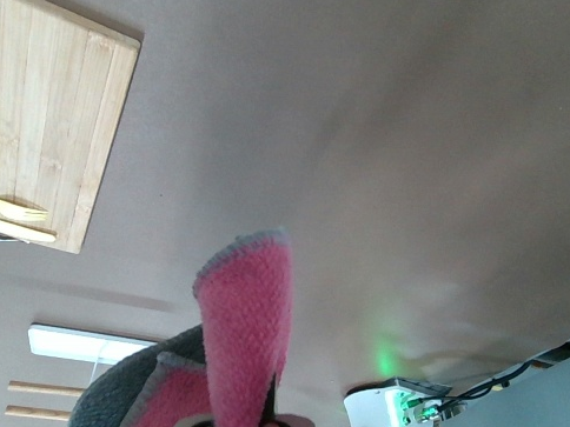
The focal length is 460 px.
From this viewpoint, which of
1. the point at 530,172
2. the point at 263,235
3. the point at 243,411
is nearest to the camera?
the point at 243,411

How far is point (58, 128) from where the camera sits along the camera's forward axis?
0.455 metres

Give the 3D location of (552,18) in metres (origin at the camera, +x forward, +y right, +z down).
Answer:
(0.391, 0.228, -0.167)

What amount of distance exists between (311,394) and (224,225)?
62.2cm

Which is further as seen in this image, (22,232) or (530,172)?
(22,232)

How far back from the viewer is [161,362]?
0.181 m

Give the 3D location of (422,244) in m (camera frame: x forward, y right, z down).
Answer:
(0.619, 0.186, 0.042)

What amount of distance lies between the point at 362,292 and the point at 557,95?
0.381 metres

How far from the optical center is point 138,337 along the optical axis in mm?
811

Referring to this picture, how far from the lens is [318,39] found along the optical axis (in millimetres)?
405

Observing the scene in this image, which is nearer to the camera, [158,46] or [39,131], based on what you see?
[158,46]

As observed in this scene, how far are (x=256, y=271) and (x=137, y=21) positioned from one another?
334 millimetres

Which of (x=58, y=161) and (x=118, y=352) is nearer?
(x=58, y=161)

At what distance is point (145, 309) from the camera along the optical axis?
0.742m

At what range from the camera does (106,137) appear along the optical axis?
0.466 meters

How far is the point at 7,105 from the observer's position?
43.4 cm

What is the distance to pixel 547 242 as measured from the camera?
61.9 cm

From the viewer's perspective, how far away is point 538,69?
42.7 cm

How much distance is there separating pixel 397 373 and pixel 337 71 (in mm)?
725

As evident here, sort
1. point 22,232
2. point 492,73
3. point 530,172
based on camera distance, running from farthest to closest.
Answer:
point 22,232, point 530,172, point 492,73

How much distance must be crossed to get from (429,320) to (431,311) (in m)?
0.033

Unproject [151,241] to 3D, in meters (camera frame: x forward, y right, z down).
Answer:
(0.605, -0.178, 0.038)

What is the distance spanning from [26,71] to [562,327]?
35.16 inches
